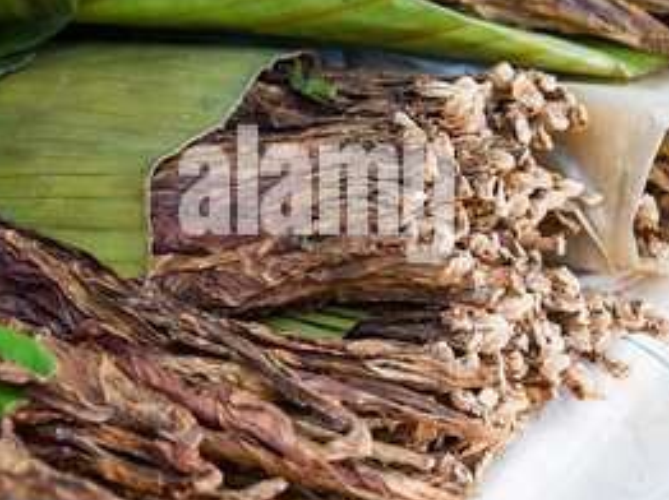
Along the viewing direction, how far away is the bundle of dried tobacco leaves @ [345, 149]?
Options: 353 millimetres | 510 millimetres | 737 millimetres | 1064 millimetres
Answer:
1064 millimetres
